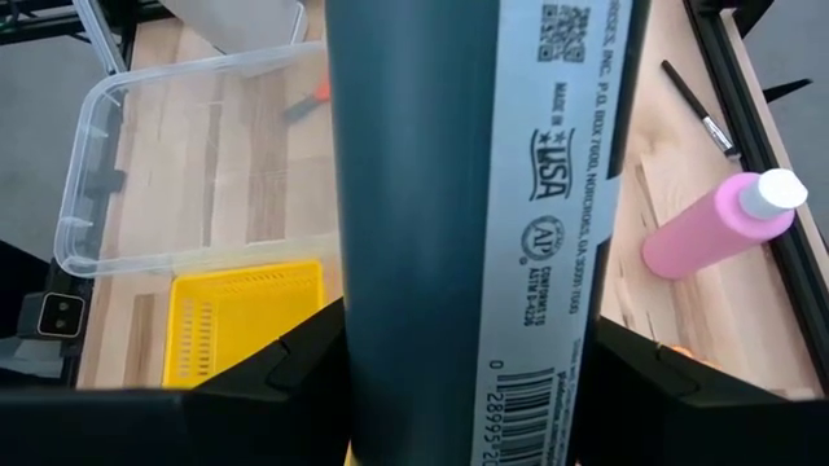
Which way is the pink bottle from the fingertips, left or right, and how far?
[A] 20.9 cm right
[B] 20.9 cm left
A

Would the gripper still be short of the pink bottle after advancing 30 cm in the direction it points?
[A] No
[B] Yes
A

